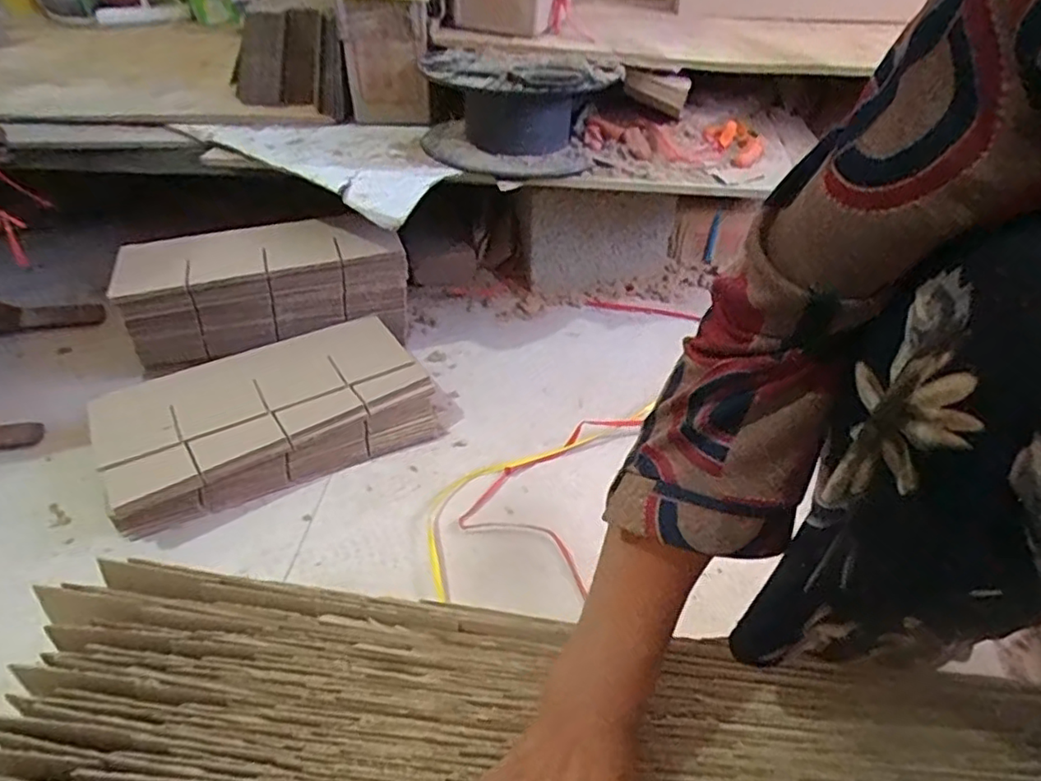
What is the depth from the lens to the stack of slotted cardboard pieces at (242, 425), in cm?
73.6
